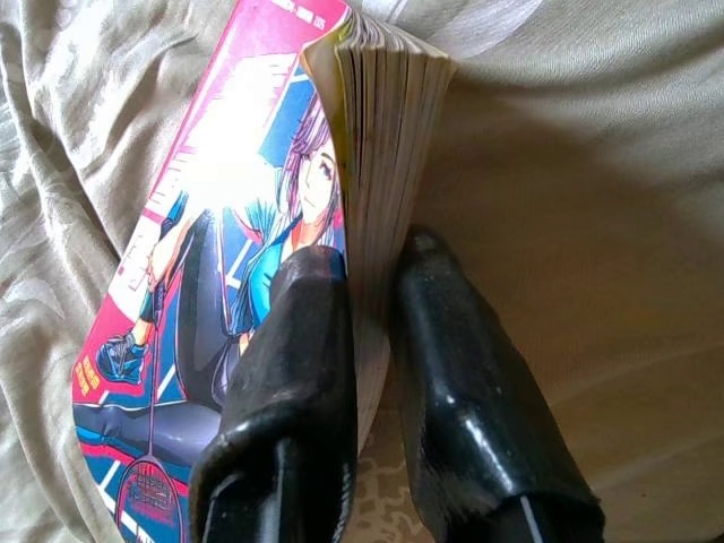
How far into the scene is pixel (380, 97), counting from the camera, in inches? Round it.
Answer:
3 inches
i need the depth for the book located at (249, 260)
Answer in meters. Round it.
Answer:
0.14 meters
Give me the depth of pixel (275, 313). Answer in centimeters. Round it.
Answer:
7 centimeters
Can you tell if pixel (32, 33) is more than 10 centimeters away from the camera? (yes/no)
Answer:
yes
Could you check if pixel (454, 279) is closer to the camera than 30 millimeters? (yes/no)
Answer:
no
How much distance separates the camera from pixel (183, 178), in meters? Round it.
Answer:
0.18 meters
